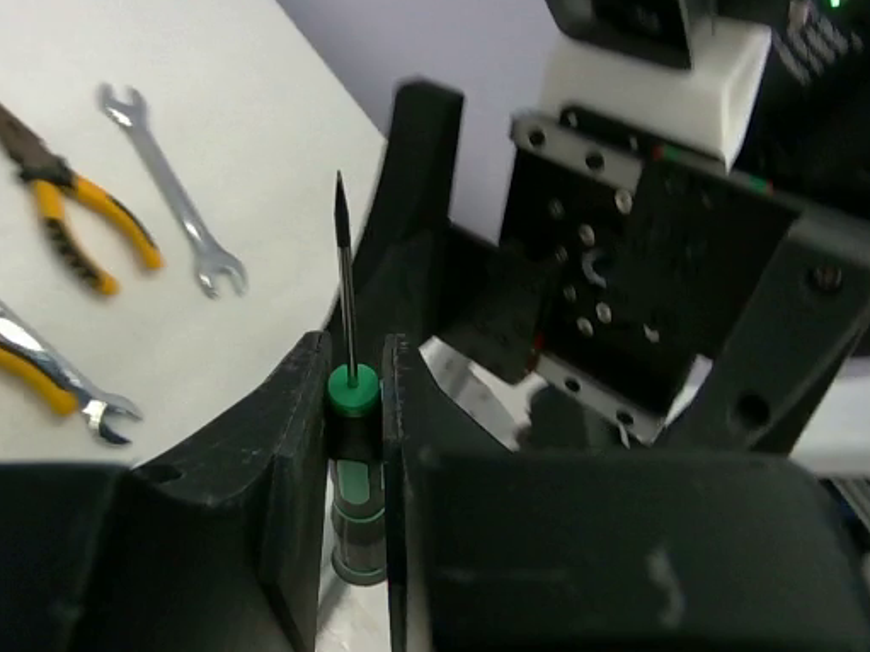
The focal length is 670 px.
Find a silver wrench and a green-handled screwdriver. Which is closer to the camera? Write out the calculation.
Silver wrench: pixel (130, 114), depth: about 48.6 cm
Green-handled screwdriver: pixel (353, 421), depth: about 12.4 cm
Compare the depths: 12.4 < 48.6
Closer to the camera: green-handled screwdriver
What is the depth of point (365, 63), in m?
0.725
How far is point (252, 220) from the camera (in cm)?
52.6
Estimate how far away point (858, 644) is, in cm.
2.9
